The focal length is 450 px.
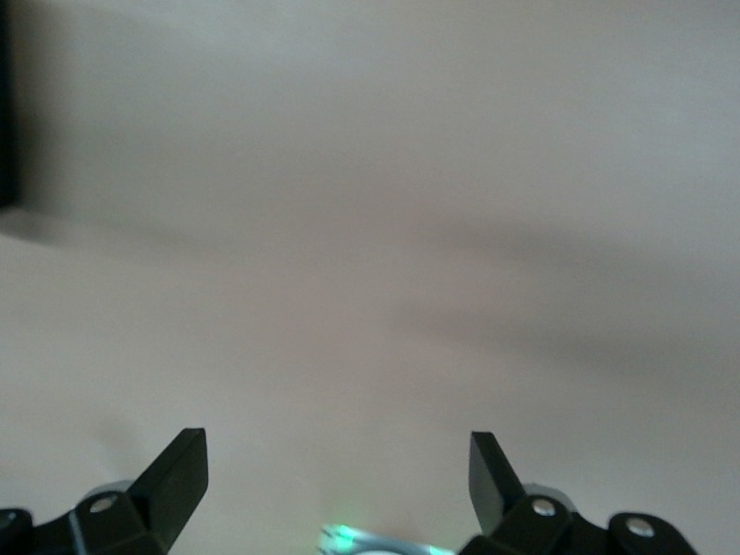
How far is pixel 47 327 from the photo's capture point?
512 mm

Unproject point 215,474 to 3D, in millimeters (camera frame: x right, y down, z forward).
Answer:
(-203, 252, 574)

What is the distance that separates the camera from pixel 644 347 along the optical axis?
0.470m

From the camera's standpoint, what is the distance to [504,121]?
1.310 ft

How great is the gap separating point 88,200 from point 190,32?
0.198m

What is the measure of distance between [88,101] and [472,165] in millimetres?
365

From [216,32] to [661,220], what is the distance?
17.42 inches

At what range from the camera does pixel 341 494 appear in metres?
0.573

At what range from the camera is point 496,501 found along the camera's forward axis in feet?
0.384

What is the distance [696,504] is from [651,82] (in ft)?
1.615

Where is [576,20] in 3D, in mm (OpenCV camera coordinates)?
(168, -215, 367)

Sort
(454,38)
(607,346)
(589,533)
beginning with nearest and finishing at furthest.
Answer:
(589,533) → (454,38) → (607,346)

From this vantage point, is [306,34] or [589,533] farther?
[306,34]

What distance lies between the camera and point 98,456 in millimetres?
578

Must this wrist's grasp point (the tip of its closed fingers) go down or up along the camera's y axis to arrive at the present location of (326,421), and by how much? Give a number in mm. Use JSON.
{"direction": "down", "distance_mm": 110}

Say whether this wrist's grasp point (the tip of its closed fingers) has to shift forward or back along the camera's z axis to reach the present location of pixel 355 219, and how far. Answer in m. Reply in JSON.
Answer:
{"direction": "forward", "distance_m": 0.278}

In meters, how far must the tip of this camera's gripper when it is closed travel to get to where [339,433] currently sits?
0.396

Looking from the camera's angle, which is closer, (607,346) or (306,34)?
(306,34)

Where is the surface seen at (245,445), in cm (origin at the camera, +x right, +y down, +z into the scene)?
(-15.8, 20.7, 55.5)

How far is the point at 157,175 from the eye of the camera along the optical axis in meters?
0.439

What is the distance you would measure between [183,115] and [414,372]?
35.2 centimetres

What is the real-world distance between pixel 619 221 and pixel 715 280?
0.119m

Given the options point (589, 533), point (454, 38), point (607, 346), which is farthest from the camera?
point (607, 346)

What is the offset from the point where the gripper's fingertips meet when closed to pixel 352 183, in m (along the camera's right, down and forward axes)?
(-0.009, -0.152, 0.265)

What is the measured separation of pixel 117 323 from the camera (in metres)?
0.502

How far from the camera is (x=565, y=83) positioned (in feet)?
1.262

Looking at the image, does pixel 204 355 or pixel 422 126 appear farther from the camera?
pixel 204 355
